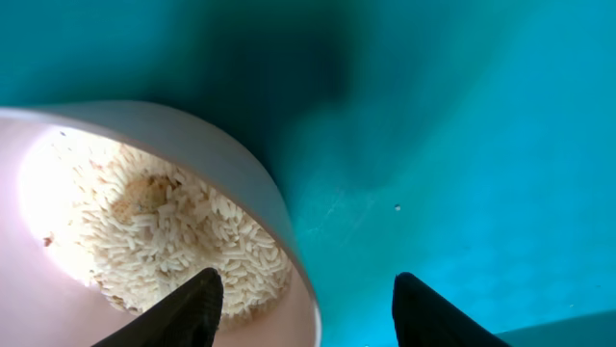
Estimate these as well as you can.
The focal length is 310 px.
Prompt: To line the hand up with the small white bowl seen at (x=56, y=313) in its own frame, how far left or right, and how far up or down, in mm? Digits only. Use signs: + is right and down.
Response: (-98, 30)

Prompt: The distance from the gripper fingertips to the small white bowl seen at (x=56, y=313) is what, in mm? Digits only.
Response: 103

